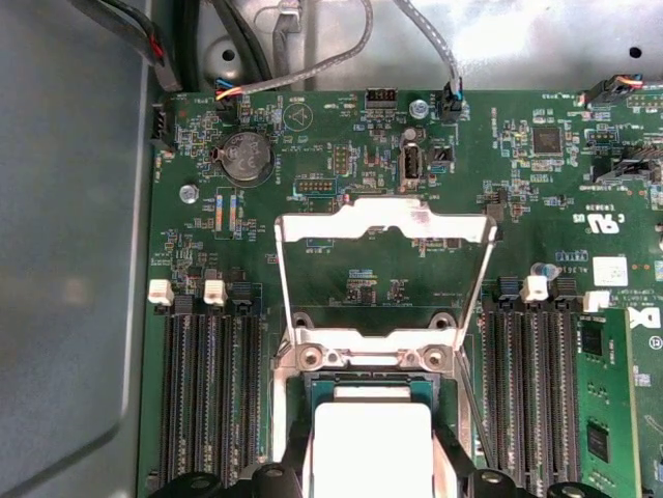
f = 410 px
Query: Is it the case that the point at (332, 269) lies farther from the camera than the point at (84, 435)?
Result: Yes.
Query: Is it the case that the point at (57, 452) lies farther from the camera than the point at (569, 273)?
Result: No.
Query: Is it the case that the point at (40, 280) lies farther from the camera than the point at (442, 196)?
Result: No.
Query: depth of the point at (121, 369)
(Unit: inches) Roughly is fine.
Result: Approx. 6 inches.
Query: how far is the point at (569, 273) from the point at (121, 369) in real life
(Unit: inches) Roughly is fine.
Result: Approx. 7 inches.
